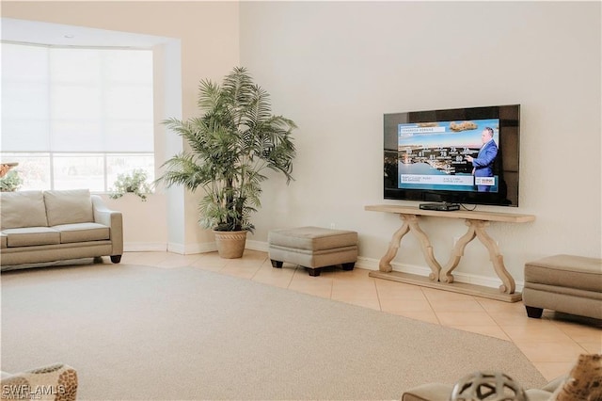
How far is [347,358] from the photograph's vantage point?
12.3 ft

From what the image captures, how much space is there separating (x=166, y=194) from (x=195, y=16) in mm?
2344

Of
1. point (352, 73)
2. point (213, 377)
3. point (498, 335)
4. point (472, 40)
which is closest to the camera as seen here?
point (213, 377)

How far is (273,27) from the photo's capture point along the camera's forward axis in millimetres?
7832

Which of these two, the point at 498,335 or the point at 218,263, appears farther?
the point at 218,263

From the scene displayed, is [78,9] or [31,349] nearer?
[31,349]

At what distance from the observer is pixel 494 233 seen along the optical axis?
5633 millimetres

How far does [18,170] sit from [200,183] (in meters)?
2.65

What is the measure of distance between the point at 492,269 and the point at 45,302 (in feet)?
12.8

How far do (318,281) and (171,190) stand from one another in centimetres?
296

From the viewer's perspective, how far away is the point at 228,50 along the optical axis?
326 inches

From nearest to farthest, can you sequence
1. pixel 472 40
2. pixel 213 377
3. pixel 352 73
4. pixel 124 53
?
1. pixel 213 377
2. pixel 472 40
3. pixel 352 73
4. pixel 124 53

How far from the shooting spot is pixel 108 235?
716 centimetres

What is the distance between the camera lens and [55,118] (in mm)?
8227

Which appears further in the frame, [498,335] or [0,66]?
[0,66]

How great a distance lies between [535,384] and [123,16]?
6248mm

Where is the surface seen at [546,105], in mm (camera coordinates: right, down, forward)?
(2046, -790, 5219)

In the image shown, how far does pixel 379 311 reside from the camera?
497cm

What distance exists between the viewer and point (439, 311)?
4969mm

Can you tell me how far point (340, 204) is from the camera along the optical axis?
708 cm

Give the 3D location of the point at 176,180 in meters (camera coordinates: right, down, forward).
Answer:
(-1.48, -0.24, 7.41)

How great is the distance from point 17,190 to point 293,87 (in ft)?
12.4

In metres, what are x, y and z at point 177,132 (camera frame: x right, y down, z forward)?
(-1.52, -0.84, 7.66)
